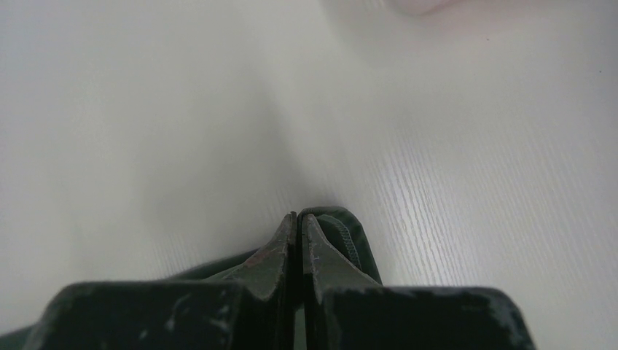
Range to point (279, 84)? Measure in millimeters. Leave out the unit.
256
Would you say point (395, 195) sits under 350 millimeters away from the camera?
yes
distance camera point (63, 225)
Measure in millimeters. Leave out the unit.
274
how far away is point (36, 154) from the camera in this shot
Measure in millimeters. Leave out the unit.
278
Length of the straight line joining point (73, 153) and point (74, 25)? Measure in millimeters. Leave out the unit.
114
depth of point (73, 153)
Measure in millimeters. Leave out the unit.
274
